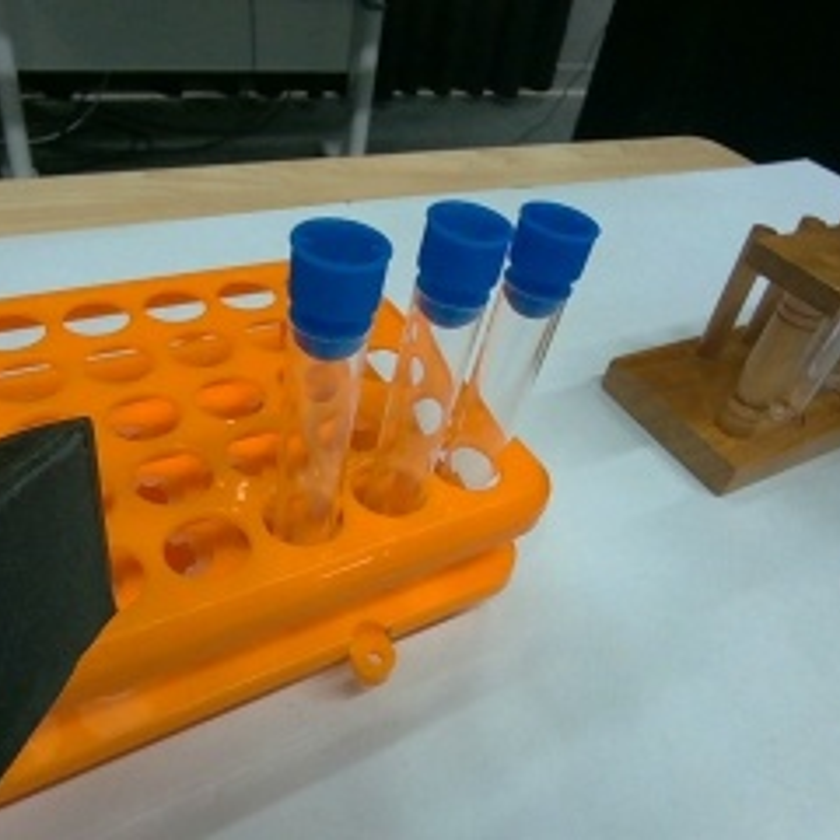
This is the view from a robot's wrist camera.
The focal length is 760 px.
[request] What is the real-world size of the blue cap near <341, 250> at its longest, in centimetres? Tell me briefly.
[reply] Approximately 2.2 cm.
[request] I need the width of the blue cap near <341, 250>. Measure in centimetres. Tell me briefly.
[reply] Around 1.4 cm across.
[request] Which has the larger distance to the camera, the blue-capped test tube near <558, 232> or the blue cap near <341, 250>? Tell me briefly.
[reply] The blue-capped test tube sits farther back.
